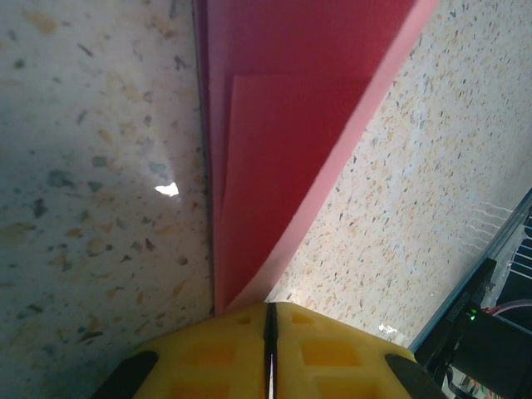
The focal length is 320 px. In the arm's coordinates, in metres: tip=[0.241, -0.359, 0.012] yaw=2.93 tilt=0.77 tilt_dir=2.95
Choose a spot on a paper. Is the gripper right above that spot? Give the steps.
Paper: pixel (283, 166)
Where the gripper would land: (264, 313)
Gap right in the picture ≈ -0.004 m
Gap up in the picture ≈ 0.049 m
Picture right, in the arm's axes = (cos(yaw), sin(yaw)) = (cos(2.93), sin(2.93)) = (-0.978, 0.210)
Picture up, in the arm's axes = (-sin(yaw), cos(yaw)) = (-0.210, -0.978)
Move = gap right × picture right + gap up × picture up = -0.004 × (-0.978, 0.210) + 0.049 × (-0.210, -0.978) = (-0.006, -0.049) m
New position = tip + move = (0.241, -0.359) + (-0.006, -0.049) = (0.235, -0.408) m
Length of the move = √((-0.006)² + (-0.049)²) = 0.049 m
Lined up (within 0.02 m)? 0.049 ≥ 0.02, so no
